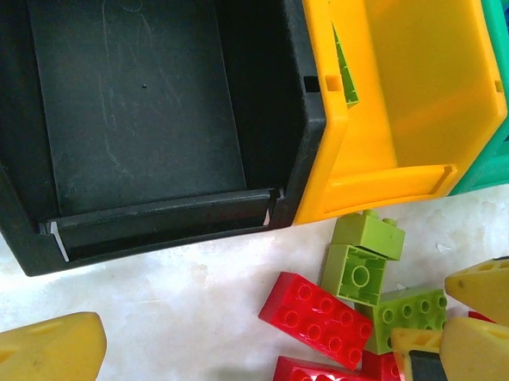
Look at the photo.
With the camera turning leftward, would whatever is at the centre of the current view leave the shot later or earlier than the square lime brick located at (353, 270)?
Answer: Later
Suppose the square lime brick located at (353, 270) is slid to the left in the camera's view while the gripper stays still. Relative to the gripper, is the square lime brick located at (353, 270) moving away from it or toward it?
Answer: Toward it
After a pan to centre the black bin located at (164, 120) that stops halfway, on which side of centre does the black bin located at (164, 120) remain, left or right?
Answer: Left
